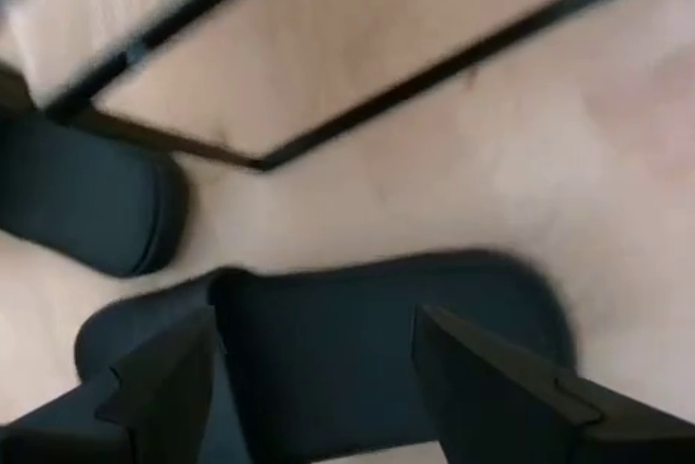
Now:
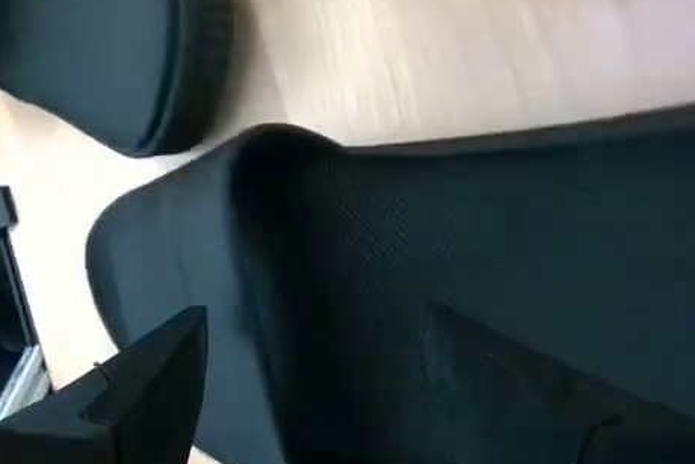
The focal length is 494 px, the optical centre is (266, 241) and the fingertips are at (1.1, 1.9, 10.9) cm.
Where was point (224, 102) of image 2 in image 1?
[181, 245]
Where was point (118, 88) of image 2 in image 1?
[114, 235]
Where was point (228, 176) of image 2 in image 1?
[207, 294]
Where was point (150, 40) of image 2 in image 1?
[139, 208]
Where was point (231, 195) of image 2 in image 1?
[210, 302]
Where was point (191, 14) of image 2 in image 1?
[167, 196]
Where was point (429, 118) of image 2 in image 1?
[316, 258]
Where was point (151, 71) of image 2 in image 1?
[140, 227]
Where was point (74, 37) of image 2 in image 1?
[78, 201]
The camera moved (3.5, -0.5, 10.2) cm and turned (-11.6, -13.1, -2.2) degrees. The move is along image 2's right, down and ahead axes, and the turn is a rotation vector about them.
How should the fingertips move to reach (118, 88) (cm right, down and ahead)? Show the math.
In image 1: (114, 235)
Lens distortion: small
Without the rotation = (114, 235) rotated by (11.6, 13.1, 2.2) degrees = (232, 132)
Parallax in x = 232 - 118 = 114 px
Pixels from centre = 232 - 266 = -34 px
Depth = (focal length * move right - pixels from centre * move ahead) / parallax = (494 * 3.5 - (-34) * 10.2) / 114 = (1729 - (-346.8)) / 114 = 2075.8 / 114 = 18.2 cm
Right of the camera = (x - centre x) * depth / focal length = (118 - 266) * 18.2 / 494 = -5.5 cm
Down from the camera = (y - centre y) * depth / focal length = (88 - 241) * 18.2 / 494 = -5.6 cm
From the fingertips = (right, down, depth) - fingertips = (-5.5, -5.6, 18.2) - (1.1, 1.9, 10.9) = (-6.6, -7.5, 7.3) cm
Between the fingers? no
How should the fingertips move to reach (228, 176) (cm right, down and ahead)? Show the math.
In image 1: (207, 294)
Lens distortion: small
Without the rotation = (207, 294) rotated by (11.6, 13.1, 2.2) degrees = (321, 193)
Parallax in x = 321 - 228 = 93 px
Pixels from centre = 321 - 266 = 55 px
Depth = (focal length * move right - pixels from centre * move ahead) / parallax = (494 * 3.5 - 55 * 10.2) / 93 = (1729 - 561) / 93 = 1168 / 93 = 12.6 cm
Right of the camera = (x - centre x) * depth / focal length = (228 - 266) * 12.6 / 494 = -1.0 cm
Down from the camera = (y - centre y) * depth / focal length = (176 - 241) * 12.6 / 494 = -1.7 cm
From the fingertips = (right, down, depth) - fingertips = (-1.0, -1.7, 12.6) - (1.1, 1.9, 10.9) = (-2.1, -3.6, 1.7) cm
Between the fingers? no
